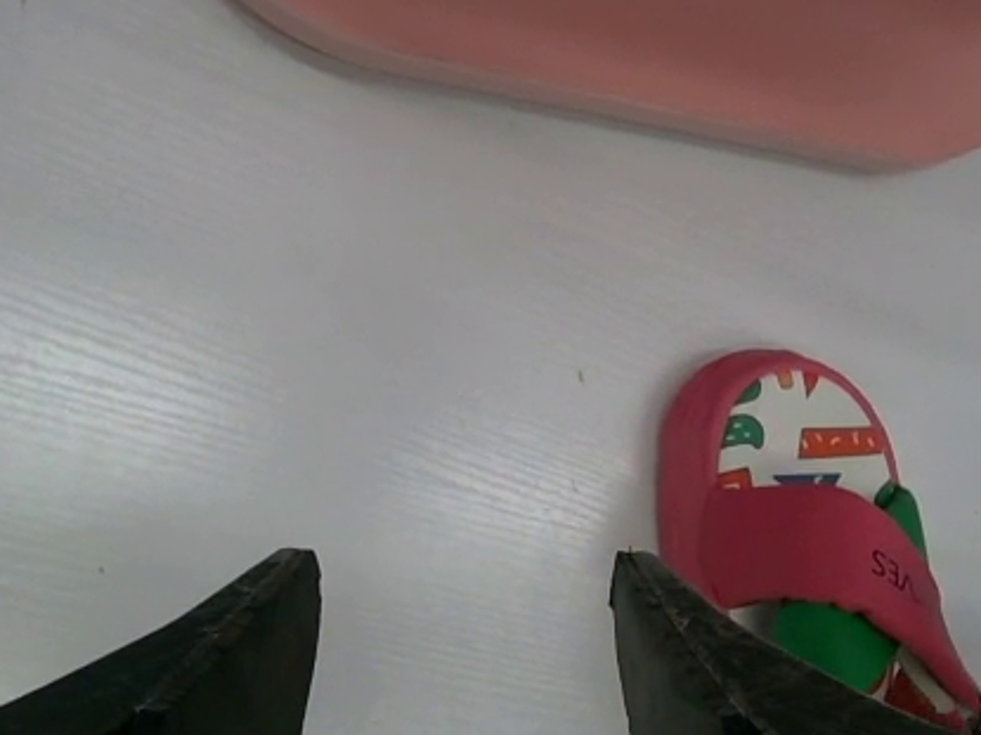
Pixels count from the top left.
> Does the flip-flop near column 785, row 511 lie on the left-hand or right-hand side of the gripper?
right
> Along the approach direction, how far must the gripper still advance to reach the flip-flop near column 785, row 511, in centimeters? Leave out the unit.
10.9
